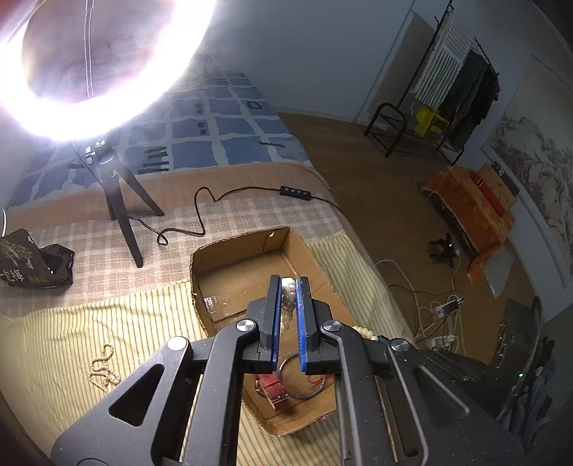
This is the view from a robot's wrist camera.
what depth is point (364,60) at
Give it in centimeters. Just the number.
136.6
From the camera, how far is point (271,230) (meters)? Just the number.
0.333
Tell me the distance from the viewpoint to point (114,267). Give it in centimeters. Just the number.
28.0
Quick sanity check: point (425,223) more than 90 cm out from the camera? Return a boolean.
True
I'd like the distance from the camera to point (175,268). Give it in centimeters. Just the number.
31.8
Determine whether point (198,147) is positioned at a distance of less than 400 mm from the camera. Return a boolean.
False
